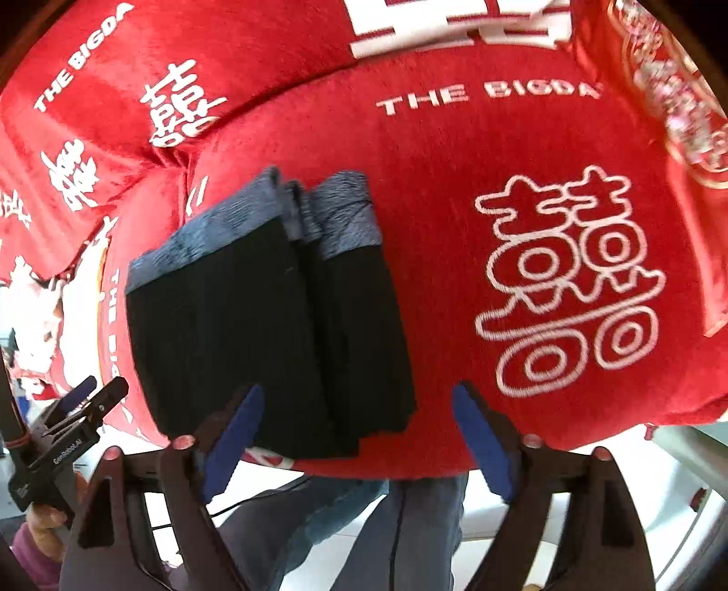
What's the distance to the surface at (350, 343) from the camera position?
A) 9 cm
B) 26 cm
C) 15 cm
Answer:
C
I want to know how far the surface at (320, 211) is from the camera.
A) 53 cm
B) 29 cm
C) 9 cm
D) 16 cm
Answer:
D
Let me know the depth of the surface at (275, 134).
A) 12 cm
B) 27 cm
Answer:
B
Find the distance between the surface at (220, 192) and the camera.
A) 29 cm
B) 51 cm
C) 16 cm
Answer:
A
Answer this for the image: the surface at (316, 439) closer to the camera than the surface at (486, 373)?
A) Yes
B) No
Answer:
A
